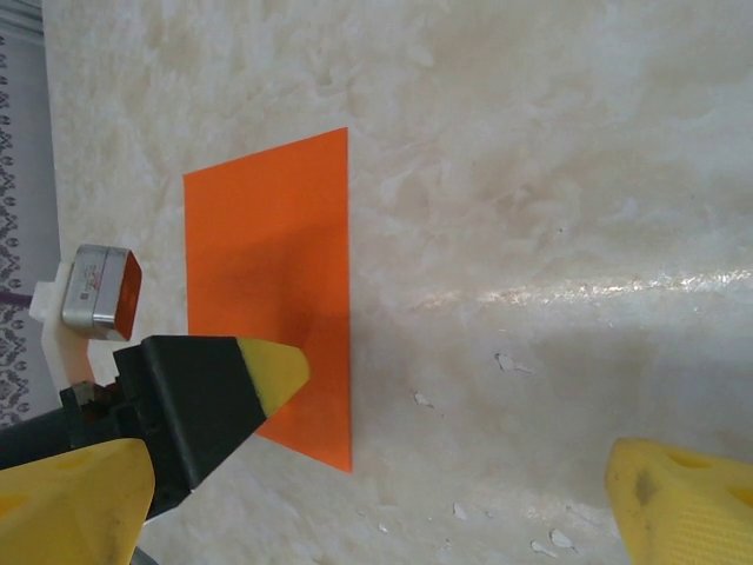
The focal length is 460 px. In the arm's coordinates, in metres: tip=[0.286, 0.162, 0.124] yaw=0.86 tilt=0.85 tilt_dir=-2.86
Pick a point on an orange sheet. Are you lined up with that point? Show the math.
Orange sheet: pixel (265, 212)
Spot straight below the gripper: (583, 372)
Gap right in the picture ~ -0.204 m
Gap up in the picture ~ 0.080 m
Picture right, in the arm's axes = (cos(yaw), sin(yaw)) = (cos(0.86), sin(0.86)) = (0.652, 0.758)
Picture up, in the arm's axes = (-sin(yaw), cos(yaw)) = (-0.758, 0.652)
Move = gap right * picture right + gap up * picture up = -0.204 * (0.652, 0.758) + 0.080 * (-0.758, 0.652) = (-0.194, -0.102) m
New position = tip + move = (0.286, 0.162) + (-0.194, -0.102) = (0.092, 0.060) m
Distance to move = sqrt((-0.194)**2 + (-0.102)**2) = 0.219 m
Lined up (within 0.02 m)? 0.219 >= 0.02, so no
